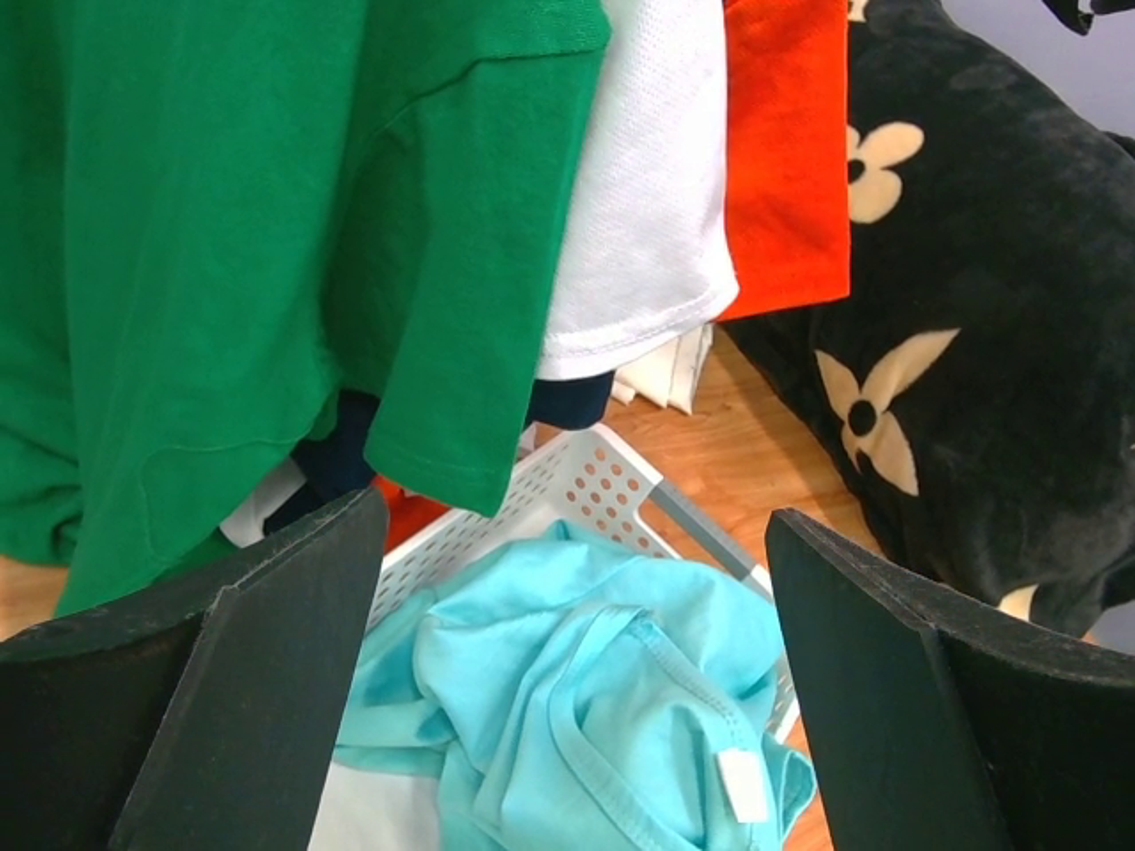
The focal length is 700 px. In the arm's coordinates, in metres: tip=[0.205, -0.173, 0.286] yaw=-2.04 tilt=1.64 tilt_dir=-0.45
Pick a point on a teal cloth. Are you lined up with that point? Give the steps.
Teal cloth: pixel (573, 681)
Where the gripper would land if it went straight down: (366, 828)
Offset right in the picture ≈ 0.075 m
Offset up in the picture ≈ 0.056 m
Picture right, in the arm's axes = (cos(yaw), sin(yaw)) = (cos(-2.04), sin(-2.04)) = (-0.452, -0.892)
Picture up, in the arm's axes = (-sin(yaw), cos(yaw)) = (0.892, -0.452)
Move = offset right × picture right + offset up × picture up = 0.075 × (-0.452, -0.892) + 0.056 × (0.892, -0.452) = (0.016, -0.092) m
Target = tip + move = (0.205, -0.173) + (0.016, -0.092) = (0.221, -0.265) m
Distance to move = √(0.016² + (-0.092)²) = 0.093 m
Lined up (within 0.02 m)? 0.093 ≥ 0.02, so no
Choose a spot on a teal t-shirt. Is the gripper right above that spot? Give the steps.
Teal t-shirt: pixel (273, 204)
Where the gripper would land if it went straight down: (366, 828)
Offset right in the picture ≈ -0.094 m
Offset up in the picture ≈ 0.103 m
Picture right, in the arm's axes = (cos(yaw), sin(yaw)) = (cos(-2.04), sin(-2.04)) = (-0.452, -0.892)
Picture up, in the arm's axes = (-sin(yaw), cos(yaw)) = (0.892, -0.452)
Move = offset right × picture right + offset up × picture up = -0.094 × (-0.452, -0.892) + 0.103 × (0.892, -0.452) = (0.134, 0.037) m
Target = tip + move = (0.205, -0.173) + (0.134, 0.037) = (0.339, -0.136) m
Distance to move = √(0.134² + 0.037²) = 0.139 m
Lined up (within 0.02 m)? 0.139 ≥ 0.02, so no
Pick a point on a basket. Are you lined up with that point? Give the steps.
Basket: pixel (586, 477)
Where the gripper would land if it went straight down: (366, 828)
Offset right in the picture ≈ 0.093 m
Offset up in the picture ≈ 0.215 m
Picture right, in the arm's axes = (cos(yaw), sin(yaw)) = (cos(-2.04), sin(-2.04)) = (-0.452, -0.892)
Picture up, in the arm's axes = (-sin(yaw), cos(yaw)) = (0.892, -0.452)
Move = offset right × picture right + offset up × picture up = 0.093 × (-0.452, -0.892) + 0.215 × (0.892, -0.452) = (0.150, -0.180) m
Target = tip + move = (0.205, -0.173) + (0.150, -0.180) = (0.355, -0.353) m
Distance to move = √(0.150² + (-0.180)²) = 0.234 m
Lined up (within 0.02 m)? 0.234 ≥ 0.02, so no
